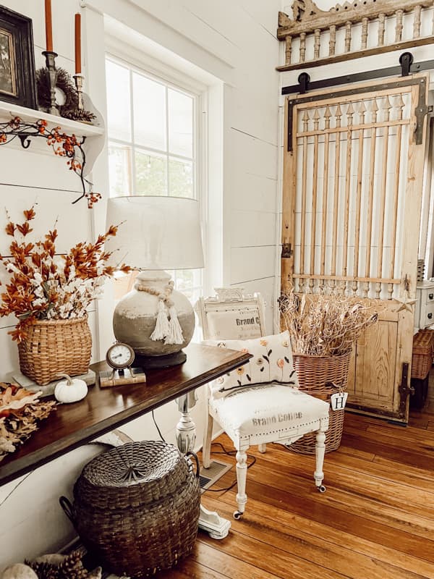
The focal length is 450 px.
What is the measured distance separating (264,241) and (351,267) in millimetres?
651

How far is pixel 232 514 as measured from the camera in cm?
210

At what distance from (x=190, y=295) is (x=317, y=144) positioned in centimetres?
148

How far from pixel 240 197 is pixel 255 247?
404 mm

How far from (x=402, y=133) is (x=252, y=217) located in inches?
44.8

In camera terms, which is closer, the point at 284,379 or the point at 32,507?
the point at 32,507

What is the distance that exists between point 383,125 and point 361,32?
25.4 inches

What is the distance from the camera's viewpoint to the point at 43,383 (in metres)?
1.36

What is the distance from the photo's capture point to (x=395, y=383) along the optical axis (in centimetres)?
310

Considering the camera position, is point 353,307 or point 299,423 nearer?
point 299,423

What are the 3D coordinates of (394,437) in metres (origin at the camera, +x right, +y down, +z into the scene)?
(1.14, 0.95, 2.89)

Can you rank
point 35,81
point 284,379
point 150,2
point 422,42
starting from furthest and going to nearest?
1. point 422,42
2. point 284,379
3. point 150,2
4. point 35,81

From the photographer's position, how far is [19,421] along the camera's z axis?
3.71 feet

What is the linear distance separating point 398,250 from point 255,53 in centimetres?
162

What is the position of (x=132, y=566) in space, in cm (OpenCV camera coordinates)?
(-30, 99, 161)

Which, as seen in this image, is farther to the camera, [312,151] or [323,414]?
[312,151]

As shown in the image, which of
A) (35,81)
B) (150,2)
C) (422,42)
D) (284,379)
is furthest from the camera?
(422,42)

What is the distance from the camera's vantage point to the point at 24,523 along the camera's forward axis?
158 cm

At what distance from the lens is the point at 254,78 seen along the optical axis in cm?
296

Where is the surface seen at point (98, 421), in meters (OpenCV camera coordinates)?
(-0.32, 0.36, 1.22)

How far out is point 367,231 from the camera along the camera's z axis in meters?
3.13

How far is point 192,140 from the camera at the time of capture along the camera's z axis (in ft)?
8.59

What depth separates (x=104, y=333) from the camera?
1.88 m
